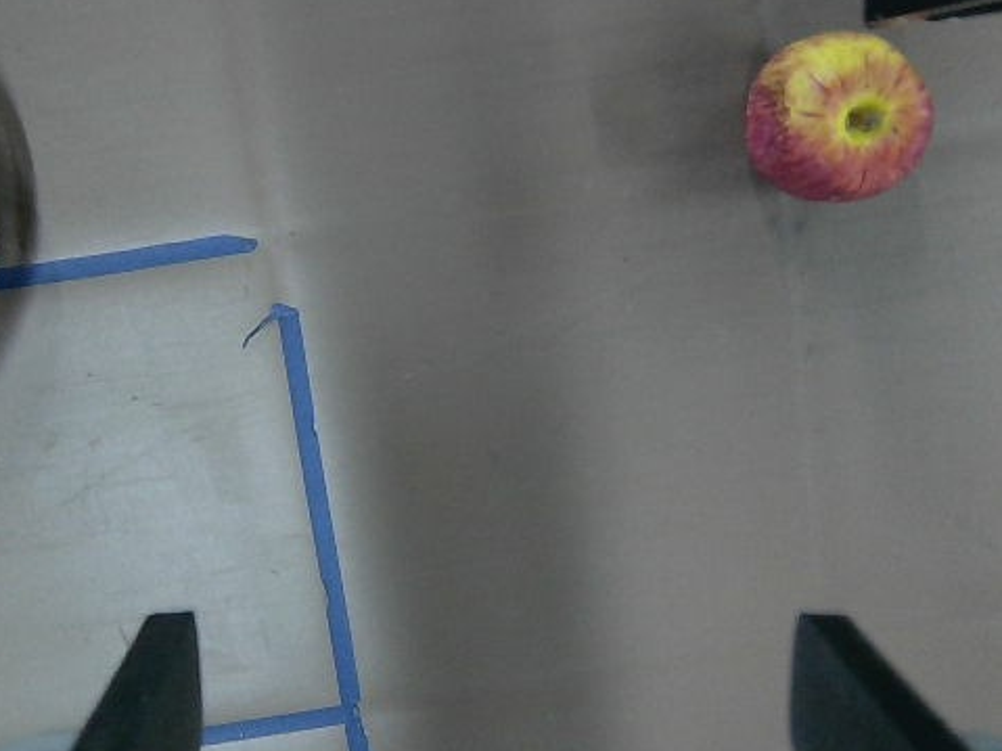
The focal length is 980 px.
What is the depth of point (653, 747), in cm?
48.2
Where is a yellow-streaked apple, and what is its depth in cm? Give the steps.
Location: (837, 103)
Edge pixels: (840, 32), (840, 199)
Size in pixels = 199 − 32 = 167 px
Actual size ≈ 6.6 cm
Depth = focal length × actual size / size in pixels = 980 × 6.6 / 167 = 38.7 cm
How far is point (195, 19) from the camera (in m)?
0.428
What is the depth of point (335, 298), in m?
0.447
